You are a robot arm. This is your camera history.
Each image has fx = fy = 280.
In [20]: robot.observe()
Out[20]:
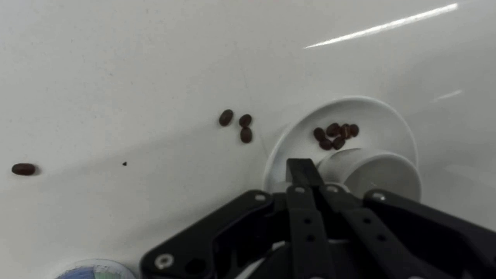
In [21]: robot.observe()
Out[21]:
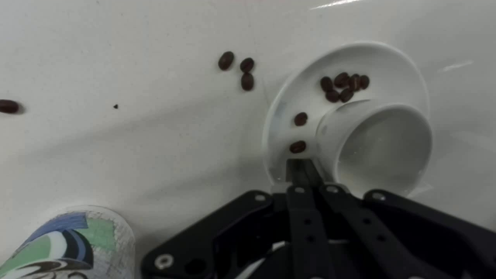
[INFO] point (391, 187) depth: 8 inches
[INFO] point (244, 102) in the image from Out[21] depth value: 7 inches
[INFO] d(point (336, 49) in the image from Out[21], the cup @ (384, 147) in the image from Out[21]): 3 inches
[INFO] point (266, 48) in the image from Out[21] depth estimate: 7 inches
